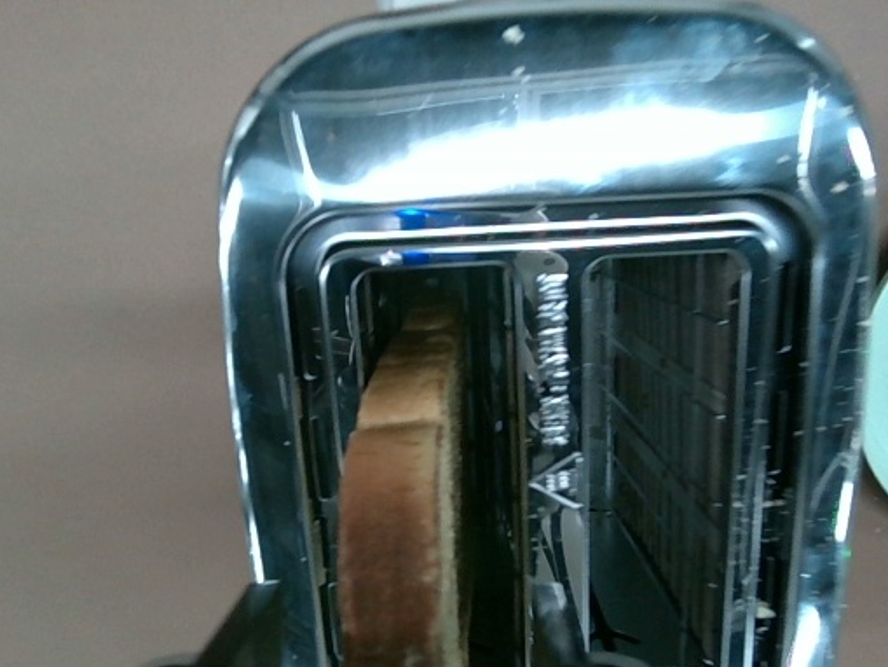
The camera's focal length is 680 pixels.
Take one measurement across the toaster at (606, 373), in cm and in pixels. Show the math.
True size ≈ 14.7 cm
Edge pixels: (231, 395), (863, 359)
Size in the image = √((863 − 231)² + (395 − 359)²) = 633 px
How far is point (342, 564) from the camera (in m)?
0.122
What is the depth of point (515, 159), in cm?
14.1
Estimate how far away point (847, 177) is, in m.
0.146
